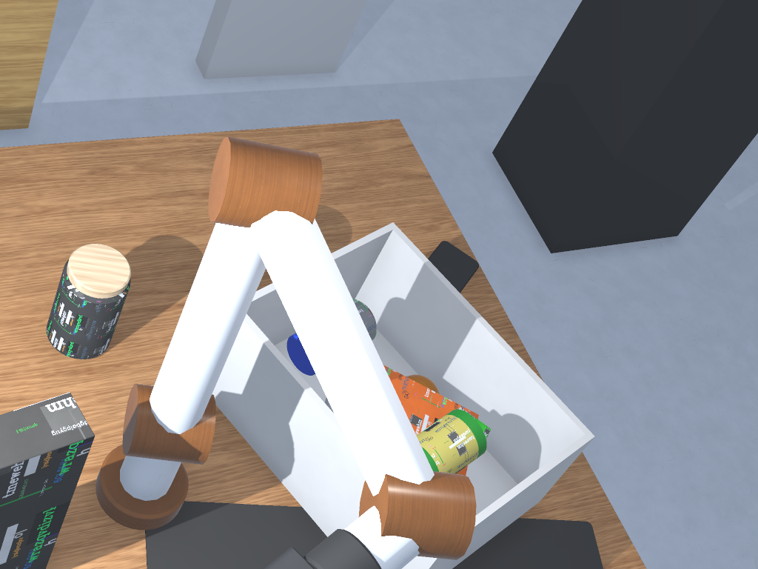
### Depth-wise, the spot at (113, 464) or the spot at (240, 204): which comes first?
The spot at (240, 204)

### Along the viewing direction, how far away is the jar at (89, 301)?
~1.73 meters

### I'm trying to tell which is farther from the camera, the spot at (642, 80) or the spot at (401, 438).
The spot at (642, 80)

